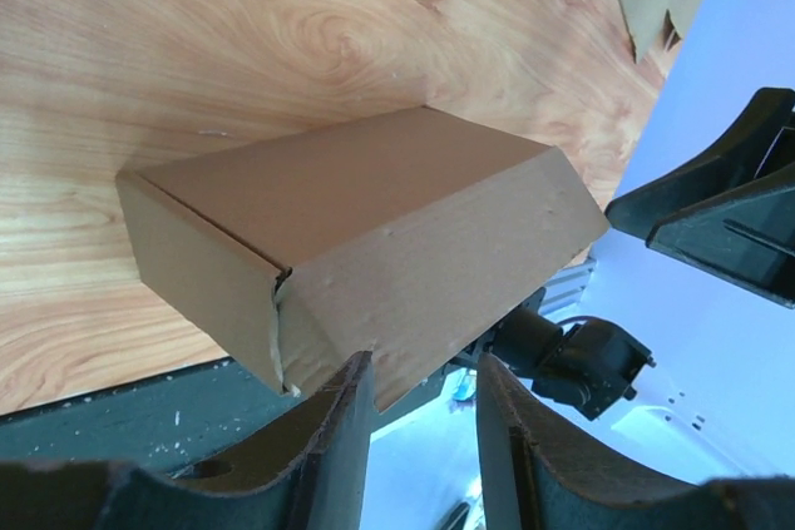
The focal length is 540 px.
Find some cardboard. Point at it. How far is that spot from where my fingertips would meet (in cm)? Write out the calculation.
Where the fingertips would meet: at (423, 358), depth ≈ 14.9 cm
Cardboard: at (339, 239), depth ≈ 17.4 cm
Forward = object depth − fingertip depth = 17.4 − 14.9 = 2.5 cm
Right of the fingertips ≈ -2.7 cm
Down from the fingertips ≈ -3.5 cm
Straight-line distance = √(forward² + right² + down²) = √(2.5² + (-2.7)² + (-3.5)²) = 5.1 cm
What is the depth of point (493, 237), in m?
0.21
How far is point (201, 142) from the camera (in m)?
0.22
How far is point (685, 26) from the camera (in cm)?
61.9
